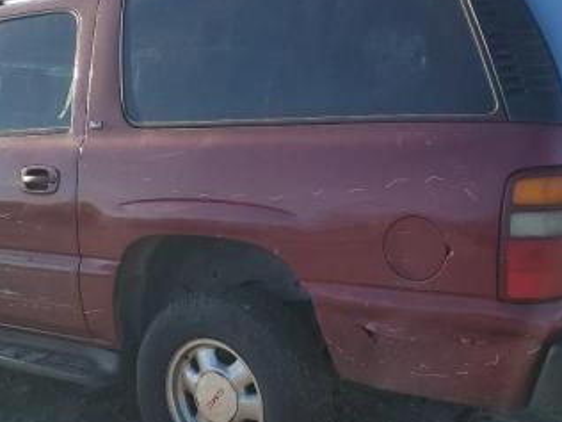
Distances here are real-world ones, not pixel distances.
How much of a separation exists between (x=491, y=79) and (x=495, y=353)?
0.86 meters

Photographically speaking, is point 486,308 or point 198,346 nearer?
point 486,308

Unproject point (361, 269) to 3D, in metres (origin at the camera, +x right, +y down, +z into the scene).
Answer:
(0.27, 0.20, 3.01)

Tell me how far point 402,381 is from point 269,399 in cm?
53

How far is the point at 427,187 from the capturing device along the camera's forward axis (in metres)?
2.85

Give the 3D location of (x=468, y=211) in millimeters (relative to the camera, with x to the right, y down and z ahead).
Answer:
(578, 2, 2790)

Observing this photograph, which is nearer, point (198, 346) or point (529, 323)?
point (529, 323)

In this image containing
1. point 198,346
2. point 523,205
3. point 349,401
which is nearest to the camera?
point 523,205

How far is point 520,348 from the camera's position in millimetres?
2803

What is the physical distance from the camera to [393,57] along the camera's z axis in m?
3.06

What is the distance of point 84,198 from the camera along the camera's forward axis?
12.0 ft

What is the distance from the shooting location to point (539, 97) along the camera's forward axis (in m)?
2.80

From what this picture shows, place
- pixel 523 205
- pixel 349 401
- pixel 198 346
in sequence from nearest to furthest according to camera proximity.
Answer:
pixel 523 205 < pixel 198 346 < pixel 349 401

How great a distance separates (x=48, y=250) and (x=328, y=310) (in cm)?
138

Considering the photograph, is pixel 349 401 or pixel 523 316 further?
pixel 349 401

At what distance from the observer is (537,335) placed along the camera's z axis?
2783mm

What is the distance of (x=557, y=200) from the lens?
2.77 m

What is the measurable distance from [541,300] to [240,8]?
5.19 feet

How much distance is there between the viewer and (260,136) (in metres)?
3.24

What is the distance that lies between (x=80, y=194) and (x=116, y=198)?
0.20 metres

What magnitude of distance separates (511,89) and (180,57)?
4.56 feet

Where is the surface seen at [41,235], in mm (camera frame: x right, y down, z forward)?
(-1046, 108, 3821)

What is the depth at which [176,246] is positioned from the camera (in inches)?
143
